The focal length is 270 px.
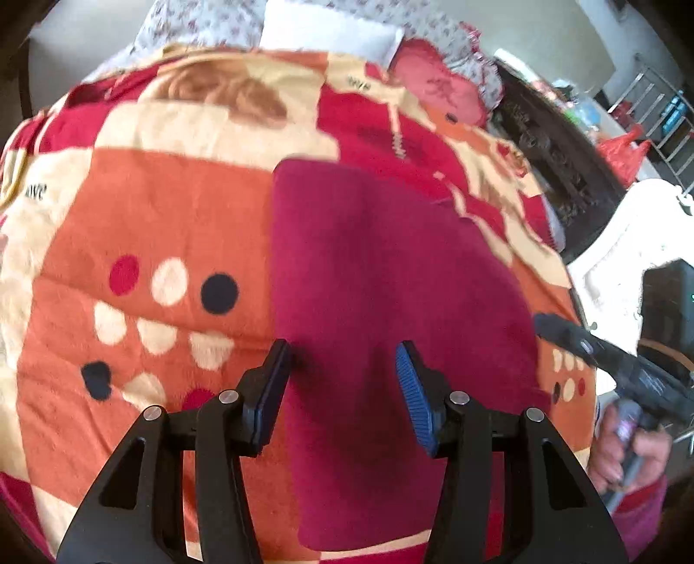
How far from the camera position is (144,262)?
0.533ft

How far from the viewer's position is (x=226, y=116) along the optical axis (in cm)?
20.7

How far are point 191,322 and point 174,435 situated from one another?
116mm

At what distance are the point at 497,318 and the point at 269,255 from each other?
181mm

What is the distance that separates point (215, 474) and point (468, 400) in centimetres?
7.7

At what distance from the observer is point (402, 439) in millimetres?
121

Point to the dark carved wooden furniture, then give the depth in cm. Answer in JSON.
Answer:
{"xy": [559, 173], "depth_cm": 76.1}

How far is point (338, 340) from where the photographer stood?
0.447 ft

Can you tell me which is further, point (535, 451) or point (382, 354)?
point (382, 354)

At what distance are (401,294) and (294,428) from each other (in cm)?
9.9

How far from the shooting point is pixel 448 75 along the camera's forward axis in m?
0.651

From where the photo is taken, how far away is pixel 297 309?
141mm

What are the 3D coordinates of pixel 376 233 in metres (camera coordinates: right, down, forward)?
(0.021, -0.032, 0.168)

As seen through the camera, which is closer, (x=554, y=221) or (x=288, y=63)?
(x=288, y=63)

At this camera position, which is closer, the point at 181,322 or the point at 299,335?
the point at 299,335

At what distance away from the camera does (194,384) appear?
14.5cm

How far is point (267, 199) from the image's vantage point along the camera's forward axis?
0.701ft

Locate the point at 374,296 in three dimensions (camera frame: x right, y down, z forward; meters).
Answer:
(0.018, 0.007, 0.151)
